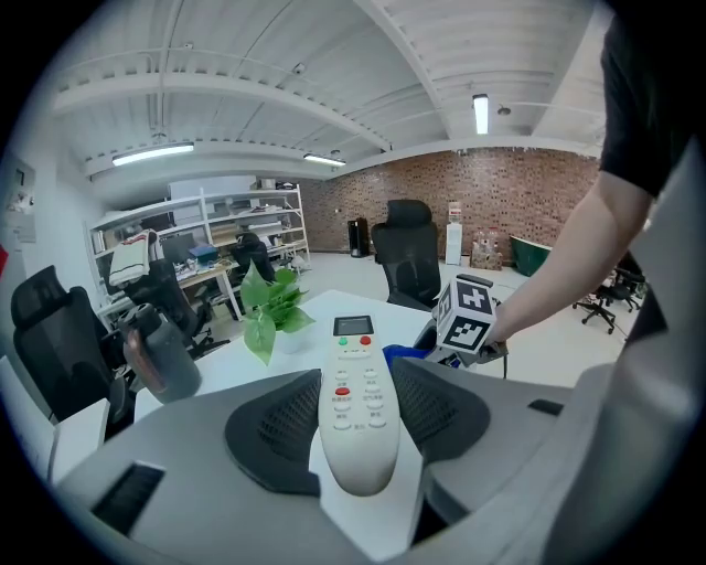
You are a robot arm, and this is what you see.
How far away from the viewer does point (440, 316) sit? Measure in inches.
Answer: 9 inches.
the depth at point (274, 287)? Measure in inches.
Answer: 13 inches.
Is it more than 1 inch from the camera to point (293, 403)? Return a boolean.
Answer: True
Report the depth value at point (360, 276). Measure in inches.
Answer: 122 inches.
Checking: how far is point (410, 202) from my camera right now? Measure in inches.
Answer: 38 inches.
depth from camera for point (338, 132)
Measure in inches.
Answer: 105 inches.
